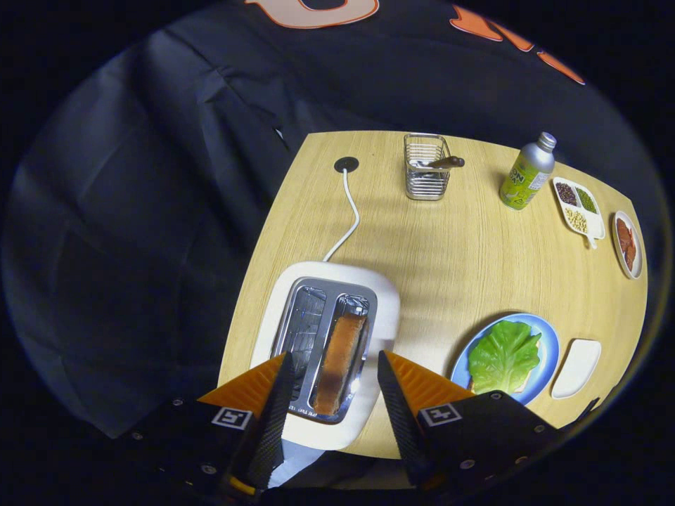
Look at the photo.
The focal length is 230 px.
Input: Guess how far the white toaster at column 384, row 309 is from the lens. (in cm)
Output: approximately 18.7 centimetres
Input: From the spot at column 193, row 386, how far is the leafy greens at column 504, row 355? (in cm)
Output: approximately 83.5 centimetres
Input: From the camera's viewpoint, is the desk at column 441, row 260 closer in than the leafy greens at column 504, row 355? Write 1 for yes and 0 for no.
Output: 0
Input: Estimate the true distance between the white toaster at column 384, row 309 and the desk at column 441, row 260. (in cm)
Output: approximately 21.9 centimetres
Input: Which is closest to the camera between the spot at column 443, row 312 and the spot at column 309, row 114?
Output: the spot at column 443, row 312
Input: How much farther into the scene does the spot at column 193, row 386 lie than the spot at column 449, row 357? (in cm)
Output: approximately 22.7 centimetres
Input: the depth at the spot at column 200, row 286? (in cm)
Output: approximately 62.0 centimetres
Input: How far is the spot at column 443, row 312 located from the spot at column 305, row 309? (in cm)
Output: approximately 22.9 centimetres
